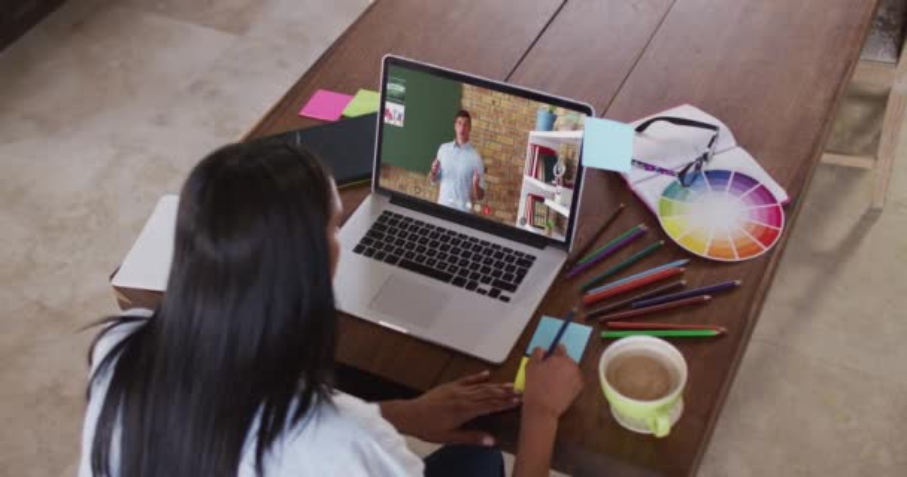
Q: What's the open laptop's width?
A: 0.32 metres
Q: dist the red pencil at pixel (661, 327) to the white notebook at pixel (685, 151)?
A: 0.39 metres
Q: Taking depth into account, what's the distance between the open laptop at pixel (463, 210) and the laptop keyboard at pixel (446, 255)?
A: 0.08 metres
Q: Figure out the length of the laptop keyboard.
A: 0.25 metres
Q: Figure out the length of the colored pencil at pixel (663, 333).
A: 0.18 metres
